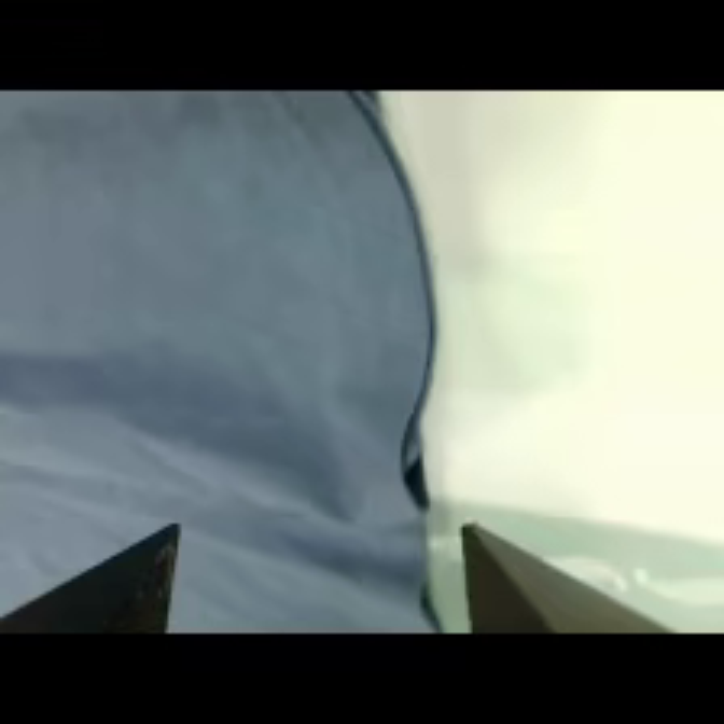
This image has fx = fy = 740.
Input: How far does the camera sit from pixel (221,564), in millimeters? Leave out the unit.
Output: 330
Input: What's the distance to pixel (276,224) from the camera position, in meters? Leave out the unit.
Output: 0.217
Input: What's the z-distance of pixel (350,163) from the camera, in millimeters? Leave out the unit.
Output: 195
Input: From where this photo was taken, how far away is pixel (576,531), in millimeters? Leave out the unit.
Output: 226
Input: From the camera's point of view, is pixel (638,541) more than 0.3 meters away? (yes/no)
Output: no
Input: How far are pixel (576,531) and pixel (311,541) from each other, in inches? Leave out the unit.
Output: 4.1
